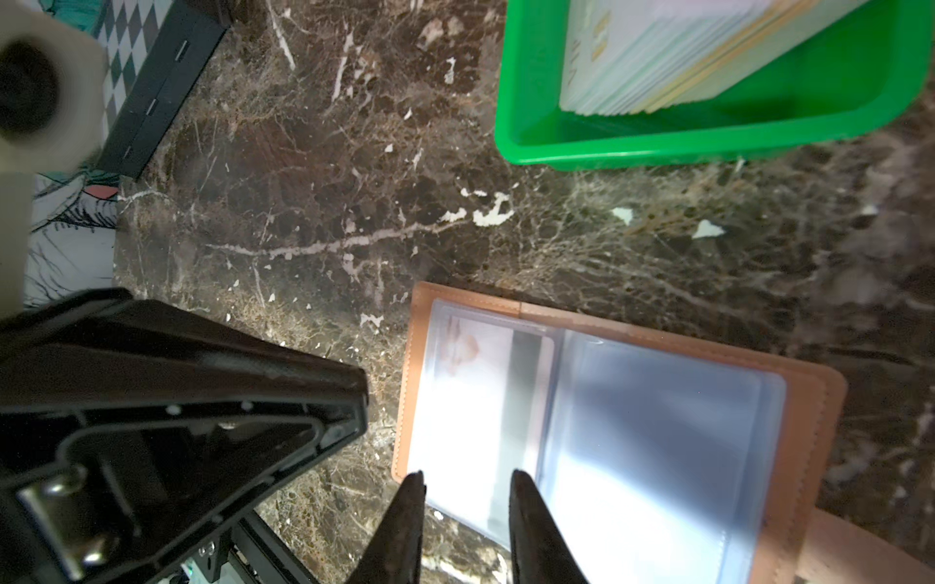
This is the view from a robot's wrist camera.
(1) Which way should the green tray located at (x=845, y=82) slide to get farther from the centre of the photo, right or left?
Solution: right
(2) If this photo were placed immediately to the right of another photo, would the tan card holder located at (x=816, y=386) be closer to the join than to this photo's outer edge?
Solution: no
